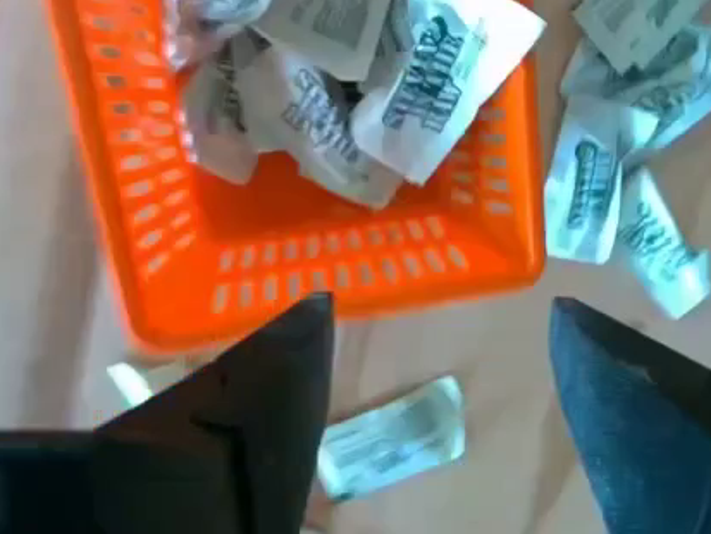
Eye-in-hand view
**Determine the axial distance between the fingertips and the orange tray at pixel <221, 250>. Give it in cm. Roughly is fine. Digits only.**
8

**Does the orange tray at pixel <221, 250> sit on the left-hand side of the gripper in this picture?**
yep

